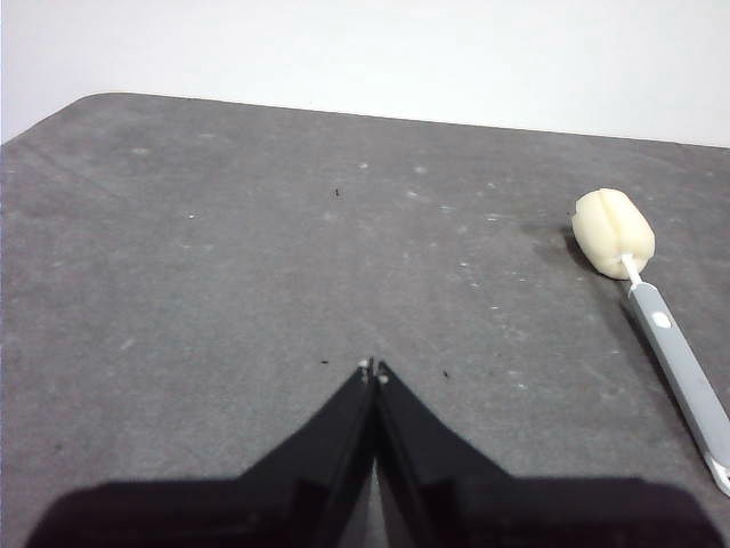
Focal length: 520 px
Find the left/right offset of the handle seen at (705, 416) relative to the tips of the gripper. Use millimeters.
Right 181 millimeters

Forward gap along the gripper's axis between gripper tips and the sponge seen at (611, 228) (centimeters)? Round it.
Around 28 centimeters

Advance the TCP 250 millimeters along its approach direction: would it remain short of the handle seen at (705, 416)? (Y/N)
N

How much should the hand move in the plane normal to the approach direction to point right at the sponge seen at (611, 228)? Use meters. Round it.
Right 0.19 meters; down 0.04 meters

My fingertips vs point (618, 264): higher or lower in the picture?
Lower

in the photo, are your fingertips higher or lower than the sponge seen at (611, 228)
Lower

